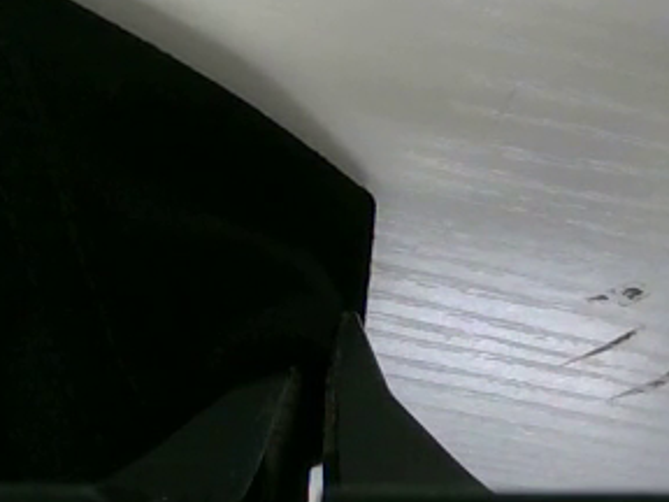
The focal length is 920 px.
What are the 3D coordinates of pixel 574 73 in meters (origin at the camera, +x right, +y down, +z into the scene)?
(0.041, -0.031, 0.155)

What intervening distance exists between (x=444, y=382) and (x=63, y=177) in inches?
3.25

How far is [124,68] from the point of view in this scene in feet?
0.499

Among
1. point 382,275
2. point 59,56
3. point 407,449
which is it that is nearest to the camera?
point 407,449

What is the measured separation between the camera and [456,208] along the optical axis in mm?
166

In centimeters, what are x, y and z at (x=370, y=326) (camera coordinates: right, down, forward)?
(0.7, 1.4, 17.6)

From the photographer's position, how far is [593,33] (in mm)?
152

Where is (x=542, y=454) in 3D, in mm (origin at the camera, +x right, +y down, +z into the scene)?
(44, 42, 191)

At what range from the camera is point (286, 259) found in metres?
0.163

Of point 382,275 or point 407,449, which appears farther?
point 382,275

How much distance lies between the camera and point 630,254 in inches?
6.73

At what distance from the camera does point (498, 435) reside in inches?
7.43

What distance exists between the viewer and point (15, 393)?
174 millimetres

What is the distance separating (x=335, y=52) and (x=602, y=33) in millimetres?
45

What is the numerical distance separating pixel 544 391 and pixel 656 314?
2.7 cm

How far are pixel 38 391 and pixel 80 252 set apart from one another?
0.098 ft

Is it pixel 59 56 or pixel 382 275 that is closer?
pixel 59 56

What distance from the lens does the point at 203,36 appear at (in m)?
0.151

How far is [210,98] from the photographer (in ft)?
0.505

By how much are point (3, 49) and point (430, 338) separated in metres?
0.093

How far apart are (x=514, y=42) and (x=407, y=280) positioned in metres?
0.048

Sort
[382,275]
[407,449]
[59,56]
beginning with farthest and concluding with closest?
1. [382,275]
2. [59,56]
3. [407,449]

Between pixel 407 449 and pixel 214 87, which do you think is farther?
pixel 214 87
